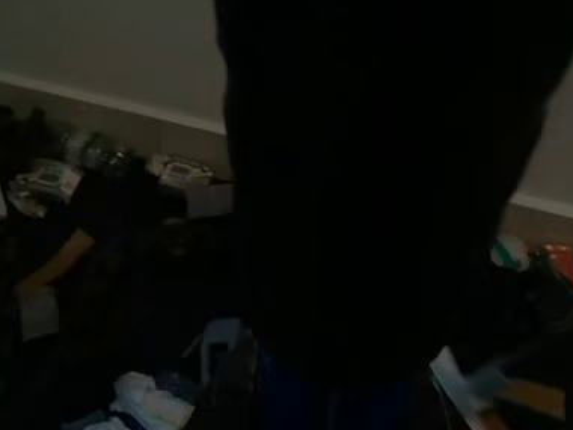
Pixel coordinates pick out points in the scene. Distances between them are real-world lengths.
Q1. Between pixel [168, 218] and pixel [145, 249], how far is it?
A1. 75 mm

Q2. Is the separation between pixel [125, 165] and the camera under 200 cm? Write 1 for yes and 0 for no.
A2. 1

